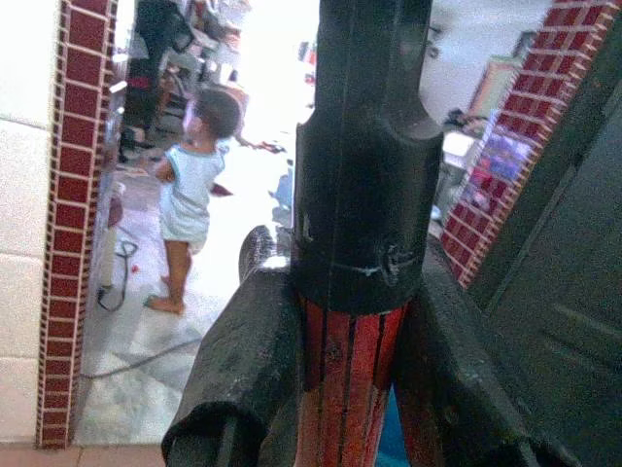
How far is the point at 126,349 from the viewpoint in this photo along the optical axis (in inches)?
46.07

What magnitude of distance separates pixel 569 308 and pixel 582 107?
48.9 centimetres

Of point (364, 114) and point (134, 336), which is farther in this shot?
point (134, 336)

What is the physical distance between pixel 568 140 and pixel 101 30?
959 mm

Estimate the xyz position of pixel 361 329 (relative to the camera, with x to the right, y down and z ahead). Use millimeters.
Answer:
(8, 16, 66)

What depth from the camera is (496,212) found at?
3.178 ft

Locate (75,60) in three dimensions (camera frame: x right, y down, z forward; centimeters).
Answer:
(-33.9, -24.3, 56.0)

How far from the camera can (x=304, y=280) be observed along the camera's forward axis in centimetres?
6.7

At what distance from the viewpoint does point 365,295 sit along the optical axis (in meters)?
0.063

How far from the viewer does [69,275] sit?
70.4 cm

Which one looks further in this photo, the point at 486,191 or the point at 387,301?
the point at 486,191

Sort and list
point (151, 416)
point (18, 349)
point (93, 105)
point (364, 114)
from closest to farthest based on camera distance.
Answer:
point (364, 114) → point (93, 105) → point (18, 349) → point (151, 416)

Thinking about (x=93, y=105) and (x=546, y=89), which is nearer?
(x=93, y=105)

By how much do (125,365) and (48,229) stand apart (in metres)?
0.606

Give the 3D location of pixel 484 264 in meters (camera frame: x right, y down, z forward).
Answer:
(0.433, 0.082, 1.006)

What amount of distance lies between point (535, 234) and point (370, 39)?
108.7 cm

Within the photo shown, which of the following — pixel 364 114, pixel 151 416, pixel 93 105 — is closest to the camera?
pixel 364 114

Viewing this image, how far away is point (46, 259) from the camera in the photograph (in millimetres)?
682

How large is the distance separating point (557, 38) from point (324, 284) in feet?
3.652

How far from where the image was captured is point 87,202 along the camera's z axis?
658 millimetres

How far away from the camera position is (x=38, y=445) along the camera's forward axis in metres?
0.853

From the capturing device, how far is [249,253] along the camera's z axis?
3.50 inches

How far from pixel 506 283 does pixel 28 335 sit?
108.9cm
